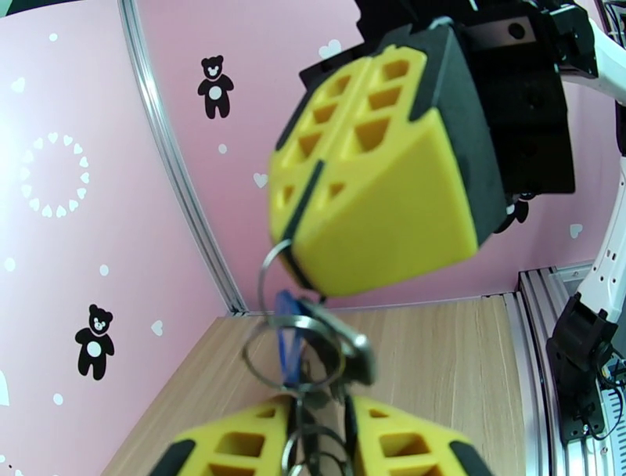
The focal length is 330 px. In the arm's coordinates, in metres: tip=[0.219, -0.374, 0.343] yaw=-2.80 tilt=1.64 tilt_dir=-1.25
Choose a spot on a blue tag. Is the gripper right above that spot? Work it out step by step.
Blue tag: pixel (286, 306)
Spot straight below the gripper: (328, 407)
Offset right in the picture ≈ 0.003 m
Offset up in the picture ≈ -0.003 m
Picture right, in the arm's axes = (cos(yaw), sin(yaw)) = (cos(-2.80), sin(-2.80)) = (-0.942, -0.335)
Picture up, in the arm's axes = (-sin(yaw), cos(yaw)) = (0.335, -0.942)
Move = offset right × picture right + offset up × picture up = 0.003 × (-0.942, -0.335) + (-0.003) × (0.335, -0.942) = (-0.004, 0.002) m
New position = tip + move = (0.219, -0.374) + (-0.004, 0.002) = (0.215, -0.372) m
Distance to move = √((-0.004)² + 0.002²) = 0.004 m
Lined up (within 0.02 m)? 0.004 < 0.02, so yes
